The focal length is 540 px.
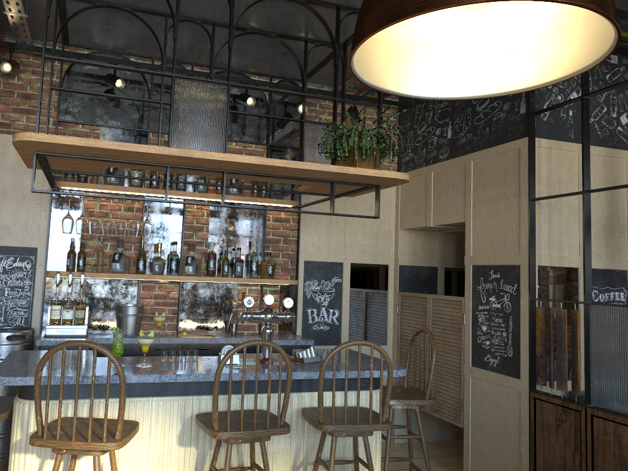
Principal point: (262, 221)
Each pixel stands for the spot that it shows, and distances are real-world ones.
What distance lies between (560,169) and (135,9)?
3170 mm

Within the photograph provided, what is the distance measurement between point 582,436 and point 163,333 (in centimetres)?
304

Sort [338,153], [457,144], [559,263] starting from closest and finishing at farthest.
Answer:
[338,153], [559,263], [457,144]

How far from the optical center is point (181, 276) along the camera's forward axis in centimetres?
442

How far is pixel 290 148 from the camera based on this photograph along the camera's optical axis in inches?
196

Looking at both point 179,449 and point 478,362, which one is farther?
point 478,362

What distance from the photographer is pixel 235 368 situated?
307cm

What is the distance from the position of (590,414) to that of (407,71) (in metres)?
3.02

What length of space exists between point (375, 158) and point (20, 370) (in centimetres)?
232

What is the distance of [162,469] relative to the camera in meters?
2.89

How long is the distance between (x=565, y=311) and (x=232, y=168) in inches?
88.2

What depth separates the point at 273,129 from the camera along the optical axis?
495 centimetres

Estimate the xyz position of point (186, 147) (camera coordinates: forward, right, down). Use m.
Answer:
(3.24, -0.46, -0.44)

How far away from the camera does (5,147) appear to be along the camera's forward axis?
4253mm

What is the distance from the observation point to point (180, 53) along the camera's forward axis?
4.52 metres

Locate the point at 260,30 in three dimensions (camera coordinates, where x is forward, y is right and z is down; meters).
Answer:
(4.03, -0.02, -1.42)

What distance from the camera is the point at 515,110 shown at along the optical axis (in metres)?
3.87

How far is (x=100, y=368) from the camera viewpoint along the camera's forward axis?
114 inches

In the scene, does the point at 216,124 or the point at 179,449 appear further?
the point at 216,124

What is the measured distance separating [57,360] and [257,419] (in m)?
1.20

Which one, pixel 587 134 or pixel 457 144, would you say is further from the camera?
pixel 457 144

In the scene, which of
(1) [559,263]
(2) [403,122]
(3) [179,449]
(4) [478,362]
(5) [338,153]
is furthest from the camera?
(2) [403,122]

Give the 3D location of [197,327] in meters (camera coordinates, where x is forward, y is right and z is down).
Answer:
(4.61, -0.56, 0.90)
